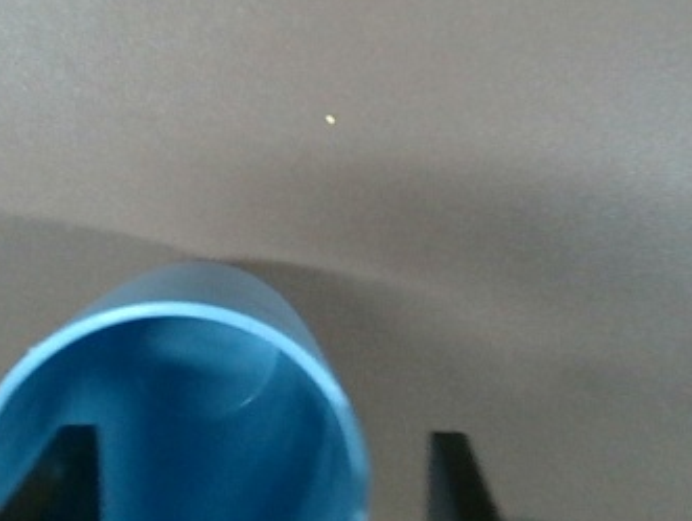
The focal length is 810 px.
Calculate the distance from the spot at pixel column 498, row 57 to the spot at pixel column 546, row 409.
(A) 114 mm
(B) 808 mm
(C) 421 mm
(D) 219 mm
A
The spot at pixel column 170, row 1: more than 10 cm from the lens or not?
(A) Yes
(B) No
A
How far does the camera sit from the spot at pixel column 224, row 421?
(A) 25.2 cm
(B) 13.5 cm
A
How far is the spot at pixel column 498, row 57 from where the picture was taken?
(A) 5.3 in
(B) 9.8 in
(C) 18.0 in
B
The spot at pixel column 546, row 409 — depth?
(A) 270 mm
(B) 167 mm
A
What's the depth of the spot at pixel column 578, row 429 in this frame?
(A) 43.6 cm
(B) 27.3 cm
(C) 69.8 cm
B
